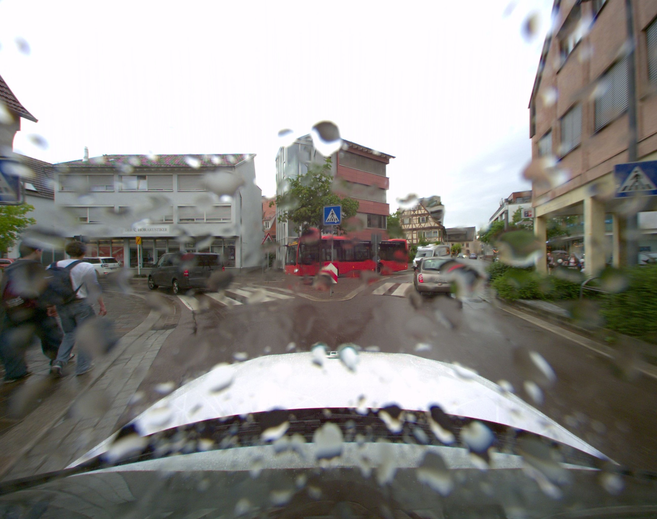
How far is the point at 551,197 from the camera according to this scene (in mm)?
9802

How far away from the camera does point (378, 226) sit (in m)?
29.1

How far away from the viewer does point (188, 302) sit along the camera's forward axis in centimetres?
865

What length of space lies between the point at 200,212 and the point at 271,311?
1799 centimetres

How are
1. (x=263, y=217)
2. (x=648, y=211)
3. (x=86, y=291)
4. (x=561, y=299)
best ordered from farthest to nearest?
1. (x=263, y=217)
2. (x=648, y=211)
3. (x=561, y=299)
4. (x=86, y=291)

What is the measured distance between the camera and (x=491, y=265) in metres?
12.9

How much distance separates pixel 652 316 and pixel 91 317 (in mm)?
7827

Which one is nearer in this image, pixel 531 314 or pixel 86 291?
pixel 86 291

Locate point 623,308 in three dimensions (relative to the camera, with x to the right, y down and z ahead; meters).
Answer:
(4.64, 0.79, 3.93)

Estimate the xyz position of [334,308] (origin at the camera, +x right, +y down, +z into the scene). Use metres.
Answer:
(0.04, 1.44, 7.12)

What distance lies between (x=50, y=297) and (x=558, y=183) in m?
14.0

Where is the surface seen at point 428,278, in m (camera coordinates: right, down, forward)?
(3.43, 0.72, 8.80)

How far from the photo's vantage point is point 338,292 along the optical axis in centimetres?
907

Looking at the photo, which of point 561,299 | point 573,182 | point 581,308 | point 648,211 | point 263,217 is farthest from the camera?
point 263,217

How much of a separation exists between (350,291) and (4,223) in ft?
26.2

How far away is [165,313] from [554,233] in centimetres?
2794

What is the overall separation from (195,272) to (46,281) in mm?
7687

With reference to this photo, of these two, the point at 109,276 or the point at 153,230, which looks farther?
the point at 153,230

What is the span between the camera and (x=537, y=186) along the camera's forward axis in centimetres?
1128

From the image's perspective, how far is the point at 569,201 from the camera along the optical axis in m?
8.68

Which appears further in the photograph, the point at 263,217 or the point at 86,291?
the point at 263,217

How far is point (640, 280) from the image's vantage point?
3.59 metres

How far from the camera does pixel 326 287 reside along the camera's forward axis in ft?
37.3
